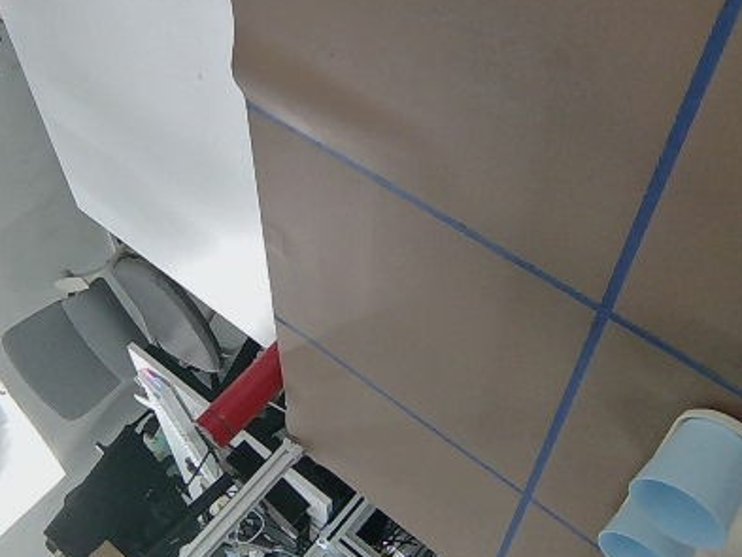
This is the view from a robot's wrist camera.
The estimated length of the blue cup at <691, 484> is 97 mm.
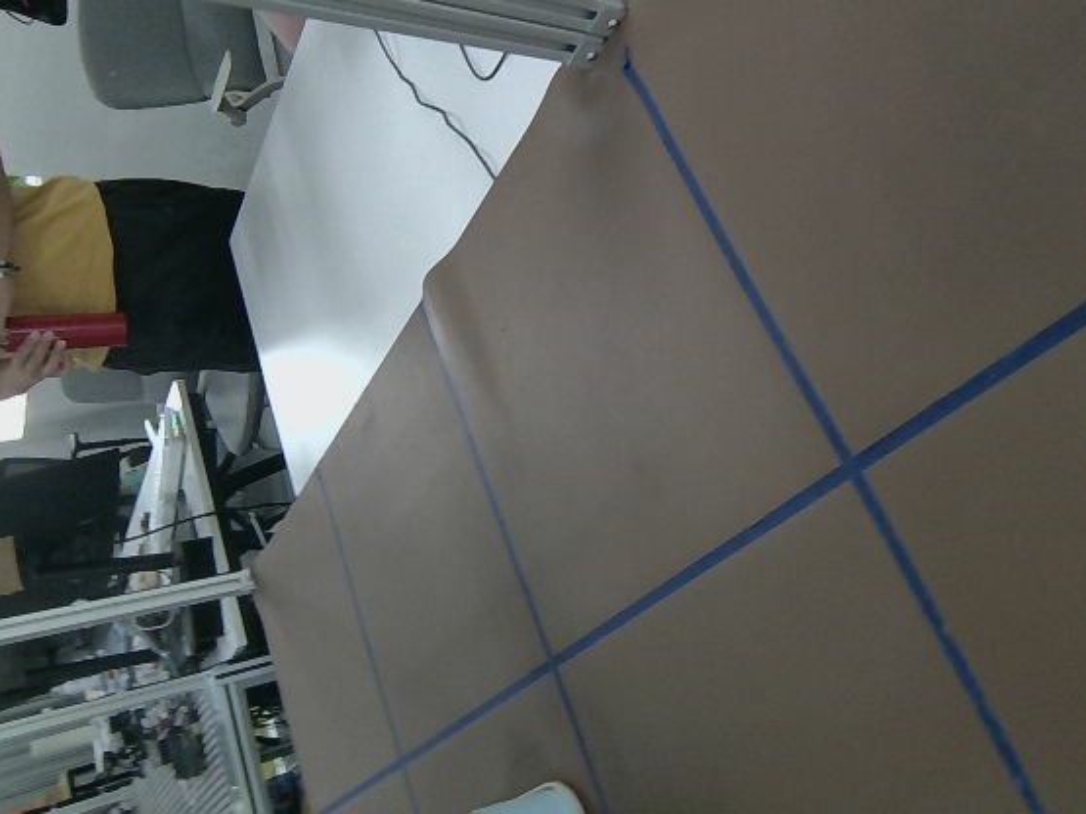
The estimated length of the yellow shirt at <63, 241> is 264 mm.
